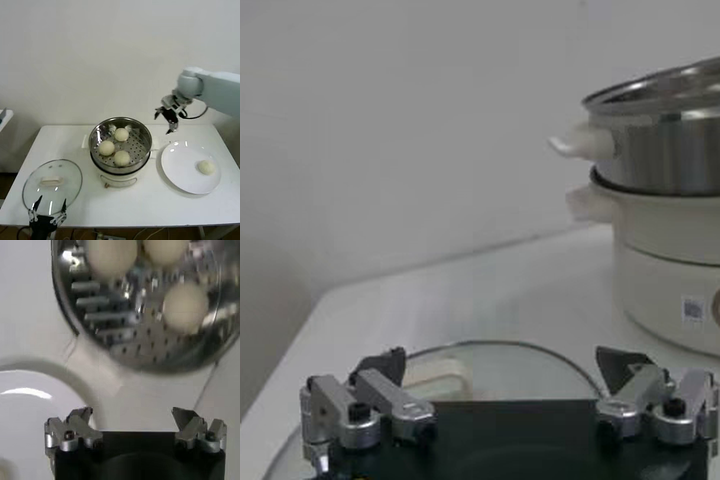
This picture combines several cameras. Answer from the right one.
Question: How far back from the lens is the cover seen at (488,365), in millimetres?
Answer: 468

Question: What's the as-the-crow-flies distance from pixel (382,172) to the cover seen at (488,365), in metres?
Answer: 0.388

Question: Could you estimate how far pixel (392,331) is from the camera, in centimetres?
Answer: 58.7

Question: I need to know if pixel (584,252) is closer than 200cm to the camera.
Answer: yes

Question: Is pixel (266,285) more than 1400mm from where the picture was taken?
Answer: no

